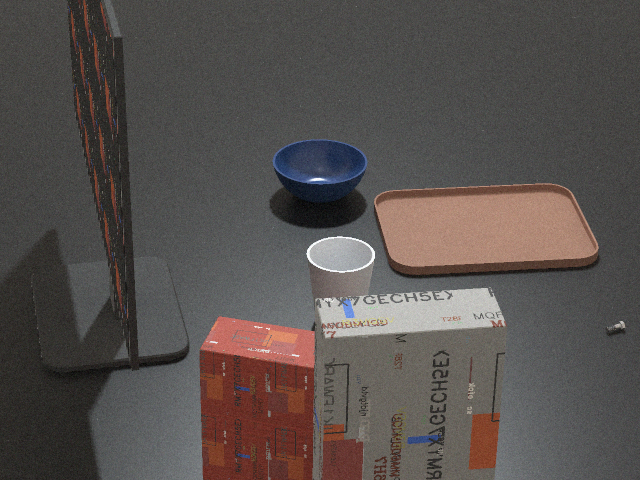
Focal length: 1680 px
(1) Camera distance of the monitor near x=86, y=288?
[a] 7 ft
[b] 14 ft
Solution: a
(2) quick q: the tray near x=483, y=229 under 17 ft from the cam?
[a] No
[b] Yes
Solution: b
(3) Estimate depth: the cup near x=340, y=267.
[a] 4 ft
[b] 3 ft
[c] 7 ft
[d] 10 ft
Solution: c
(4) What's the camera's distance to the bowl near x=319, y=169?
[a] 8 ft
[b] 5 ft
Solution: a
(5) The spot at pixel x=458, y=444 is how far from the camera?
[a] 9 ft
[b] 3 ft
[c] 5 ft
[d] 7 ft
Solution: c
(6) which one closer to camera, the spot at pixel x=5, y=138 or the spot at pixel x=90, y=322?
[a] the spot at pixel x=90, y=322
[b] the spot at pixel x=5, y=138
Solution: a
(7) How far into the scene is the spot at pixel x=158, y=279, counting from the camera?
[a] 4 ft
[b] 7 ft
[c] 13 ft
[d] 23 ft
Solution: b
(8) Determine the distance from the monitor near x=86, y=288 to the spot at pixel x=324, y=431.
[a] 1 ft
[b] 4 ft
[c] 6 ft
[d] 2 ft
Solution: d
